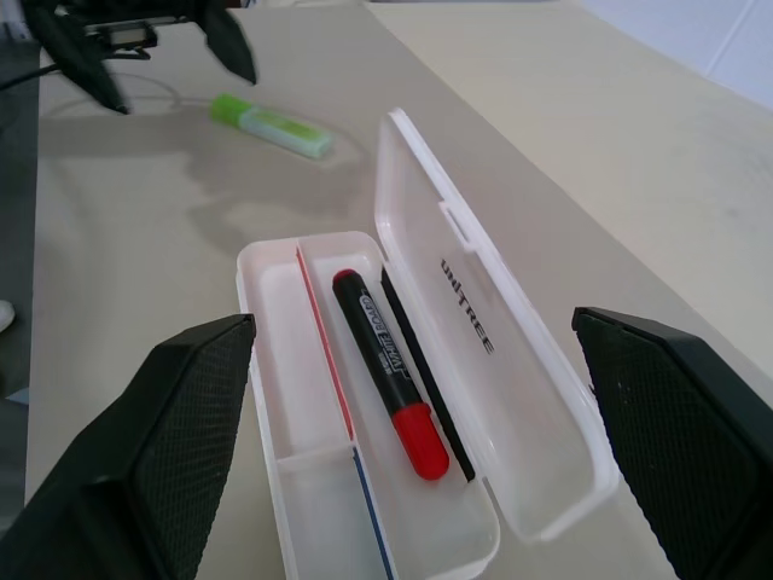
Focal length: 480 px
Question: From the camera's viewpoint, on which side of the green marker at 263,123 is the red marker at 408,411 not located: right or left?
Answer: left

Question: Moving the green marker at 263,123 the greatest distance sideways to touch a side border, which border, left or right, would it touch?
Answer: right

Question: With a depth crop keeping only points farther than some threshold, which of the green marker at 263,123 or the red marker at 408,411 could be kept while the other is removed?
Answer: the green marker

